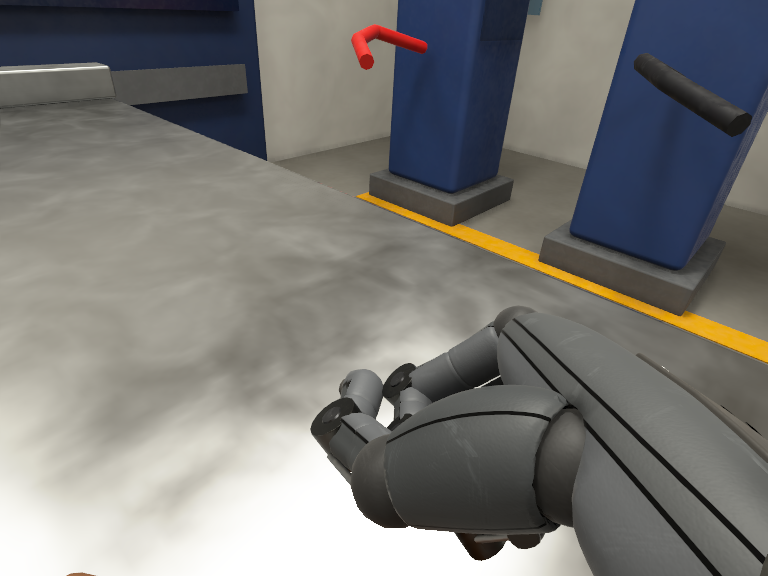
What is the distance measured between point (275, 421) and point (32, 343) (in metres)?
0.146

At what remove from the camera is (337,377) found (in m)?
0.235

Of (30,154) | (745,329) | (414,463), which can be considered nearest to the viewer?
(414,463)

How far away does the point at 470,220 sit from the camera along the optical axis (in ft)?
8.636

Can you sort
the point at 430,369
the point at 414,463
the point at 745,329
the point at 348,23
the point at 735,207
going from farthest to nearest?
the point at 348,23
the point at 735,207
the point at 745,329
the point at 430,369
the point at 414,463

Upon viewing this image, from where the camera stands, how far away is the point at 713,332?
1.806 metres

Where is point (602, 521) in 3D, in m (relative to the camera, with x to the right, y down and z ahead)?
(0.029, 0.031, 0.062)

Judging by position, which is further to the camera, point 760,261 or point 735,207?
point 735,207

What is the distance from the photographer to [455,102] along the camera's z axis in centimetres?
231.2

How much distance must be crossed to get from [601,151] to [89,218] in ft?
6.558

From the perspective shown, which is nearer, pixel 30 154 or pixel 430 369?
pixel 430 369

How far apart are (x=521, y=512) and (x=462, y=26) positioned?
2.443 m

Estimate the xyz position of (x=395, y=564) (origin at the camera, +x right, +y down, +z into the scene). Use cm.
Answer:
(0.4, 9.5, 15.9)

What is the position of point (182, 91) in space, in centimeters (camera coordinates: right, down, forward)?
(-103.3, -100.8, 236.7)

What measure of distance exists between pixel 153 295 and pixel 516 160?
12.368ft

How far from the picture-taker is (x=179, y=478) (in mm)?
182

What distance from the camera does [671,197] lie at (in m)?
1.815

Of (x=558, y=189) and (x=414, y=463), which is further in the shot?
(x=558, y=189)

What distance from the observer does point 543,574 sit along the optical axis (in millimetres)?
159

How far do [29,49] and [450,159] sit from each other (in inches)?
75.90

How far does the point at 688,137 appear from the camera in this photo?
1.707 meters

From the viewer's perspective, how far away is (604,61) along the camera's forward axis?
324.9cm

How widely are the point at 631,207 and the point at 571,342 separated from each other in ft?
6.949
